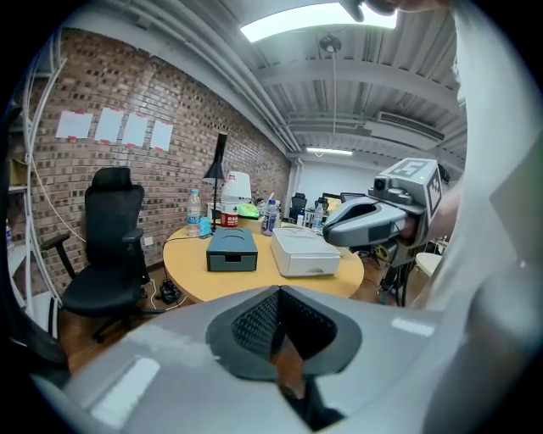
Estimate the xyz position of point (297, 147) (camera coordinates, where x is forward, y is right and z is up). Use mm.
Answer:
(3097, 635, 1857)

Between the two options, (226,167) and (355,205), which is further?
(226,167)

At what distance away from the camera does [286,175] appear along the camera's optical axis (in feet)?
12.265

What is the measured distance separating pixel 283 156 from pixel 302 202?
139.0cm

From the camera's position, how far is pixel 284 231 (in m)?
0.561

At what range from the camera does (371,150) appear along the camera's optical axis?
2.582 meters

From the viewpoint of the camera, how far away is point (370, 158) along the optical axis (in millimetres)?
2721

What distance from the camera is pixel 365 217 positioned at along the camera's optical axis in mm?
132

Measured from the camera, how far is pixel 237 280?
1.049 ft

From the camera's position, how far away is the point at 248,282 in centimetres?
31.6

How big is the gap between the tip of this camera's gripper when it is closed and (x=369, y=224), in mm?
108

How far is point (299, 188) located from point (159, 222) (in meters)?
3.617

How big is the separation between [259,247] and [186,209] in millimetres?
1303

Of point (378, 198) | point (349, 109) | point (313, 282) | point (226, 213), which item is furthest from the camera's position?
point (349, 109)

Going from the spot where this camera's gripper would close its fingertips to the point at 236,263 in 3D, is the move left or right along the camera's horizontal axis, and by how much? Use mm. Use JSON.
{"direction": "left", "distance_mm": 113}

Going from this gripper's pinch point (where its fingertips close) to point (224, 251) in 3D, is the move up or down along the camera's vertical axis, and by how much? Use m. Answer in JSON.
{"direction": "down", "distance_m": 0.039}

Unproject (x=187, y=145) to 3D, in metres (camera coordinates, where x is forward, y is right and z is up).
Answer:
(1.151, -0.957, 0.811)

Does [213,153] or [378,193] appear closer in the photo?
[378,193]

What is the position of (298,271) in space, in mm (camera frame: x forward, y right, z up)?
(350, 72, -156)

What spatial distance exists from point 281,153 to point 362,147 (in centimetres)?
212.7

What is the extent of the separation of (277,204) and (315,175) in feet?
11.343

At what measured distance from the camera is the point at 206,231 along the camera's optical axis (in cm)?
56.2

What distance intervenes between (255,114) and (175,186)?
185.0cm

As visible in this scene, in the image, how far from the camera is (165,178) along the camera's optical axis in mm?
1055

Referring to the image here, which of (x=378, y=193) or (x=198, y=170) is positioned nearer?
(x=378, y=193)

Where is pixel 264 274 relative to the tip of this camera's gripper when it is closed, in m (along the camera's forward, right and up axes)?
(0.259, -0.035, -0.118)

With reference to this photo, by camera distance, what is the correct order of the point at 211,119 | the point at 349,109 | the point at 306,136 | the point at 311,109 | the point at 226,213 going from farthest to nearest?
the point at 306,136
the point at 311,109
the point at 349,109
the point at 211,119
the point at 226,213
